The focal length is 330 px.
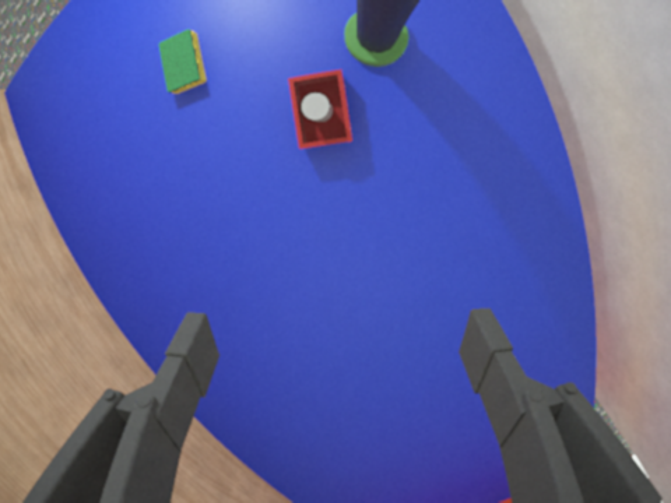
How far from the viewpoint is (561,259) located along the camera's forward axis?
491 millimetres

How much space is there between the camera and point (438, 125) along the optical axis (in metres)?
0.433

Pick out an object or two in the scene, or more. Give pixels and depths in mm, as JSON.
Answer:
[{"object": "sponge", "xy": [182, 62], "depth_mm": 389}, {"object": "cylinder", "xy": [316, 108], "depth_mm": 371}]

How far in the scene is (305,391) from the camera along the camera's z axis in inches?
24.36

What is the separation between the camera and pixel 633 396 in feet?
2.048

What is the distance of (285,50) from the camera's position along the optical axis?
0.407 meters

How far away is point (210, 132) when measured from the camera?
1.487 ft

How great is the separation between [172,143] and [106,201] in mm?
189

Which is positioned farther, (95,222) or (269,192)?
(95,222)

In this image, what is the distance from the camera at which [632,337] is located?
0.601 m

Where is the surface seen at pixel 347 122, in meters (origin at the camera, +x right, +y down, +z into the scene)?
(0.016, -0.169, 0.403)

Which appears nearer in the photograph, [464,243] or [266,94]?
[266,94]

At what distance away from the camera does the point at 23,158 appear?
46.7 centimetres

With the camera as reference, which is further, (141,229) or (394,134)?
(141,229)

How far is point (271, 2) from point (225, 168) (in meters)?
0.271

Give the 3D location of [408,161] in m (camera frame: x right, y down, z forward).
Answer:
(0.107, -0.132, 0.455)

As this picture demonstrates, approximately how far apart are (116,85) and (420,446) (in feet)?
3.254

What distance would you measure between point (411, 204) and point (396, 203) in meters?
0.024
